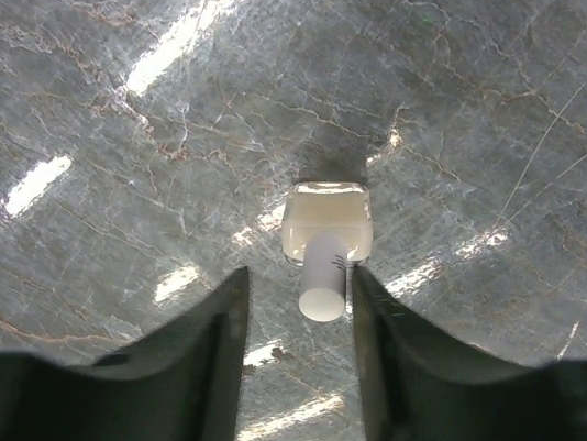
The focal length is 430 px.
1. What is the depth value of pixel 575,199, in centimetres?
Approximately 18.2 cm.
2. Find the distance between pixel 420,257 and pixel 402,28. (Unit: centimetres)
About 10.4 cm, straight-line.
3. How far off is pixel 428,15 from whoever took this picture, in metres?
Roughly 0.151 m.
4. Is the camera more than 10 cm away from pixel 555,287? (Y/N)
Y.
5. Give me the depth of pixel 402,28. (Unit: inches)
It's about 6.0 in away.
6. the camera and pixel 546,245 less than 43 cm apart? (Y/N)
Y.
